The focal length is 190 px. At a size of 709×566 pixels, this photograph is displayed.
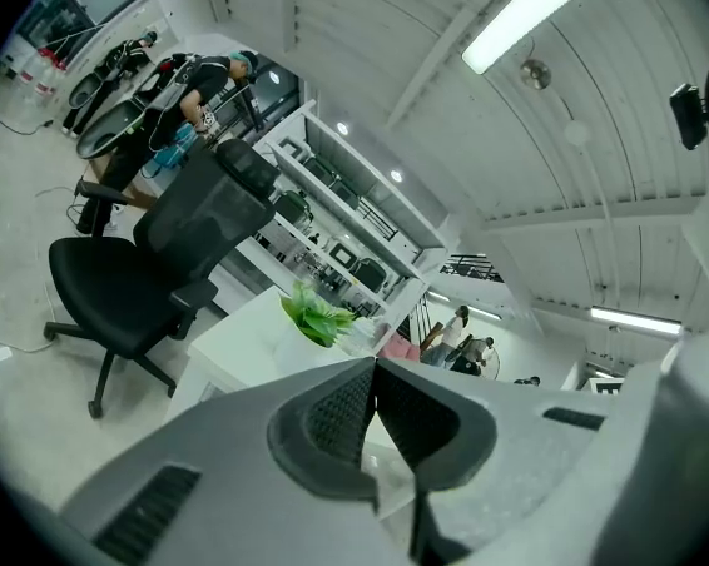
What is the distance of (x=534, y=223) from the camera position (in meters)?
1.489

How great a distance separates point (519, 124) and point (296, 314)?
2.090 m

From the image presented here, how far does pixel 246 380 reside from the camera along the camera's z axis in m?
0.268

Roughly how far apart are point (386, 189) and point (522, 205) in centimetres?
164.0

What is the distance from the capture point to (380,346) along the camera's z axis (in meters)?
1.676

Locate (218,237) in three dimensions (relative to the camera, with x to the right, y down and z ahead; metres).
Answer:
(-0.576, -0.181, 0.699)

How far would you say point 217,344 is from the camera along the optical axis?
0.921ft

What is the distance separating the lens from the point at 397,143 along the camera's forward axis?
192.6 centimetres

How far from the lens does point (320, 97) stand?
4.283 meters

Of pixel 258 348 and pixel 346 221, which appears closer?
pixel 258 348

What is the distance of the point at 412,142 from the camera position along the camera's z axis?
75.87 inches

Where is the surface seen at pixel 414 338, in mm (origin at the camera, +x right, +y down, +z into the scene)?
(1647, 1590, 5078)

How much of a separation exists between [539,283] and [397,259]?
9.096 feet

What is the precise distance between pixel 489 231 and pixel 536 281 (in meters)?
1.416

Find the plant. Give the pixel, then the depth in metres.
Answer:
(316, 316), 0.359 metres

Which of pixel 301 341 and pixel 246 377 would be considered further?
pixel 301 341

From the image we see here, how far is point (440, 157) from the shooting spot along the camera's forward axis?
1906mm

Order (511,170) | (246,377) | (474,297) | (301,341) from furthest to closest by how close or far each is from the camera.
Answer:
1. (474,297)
2. (511,170)
3. (301,341)
4. (246,377)
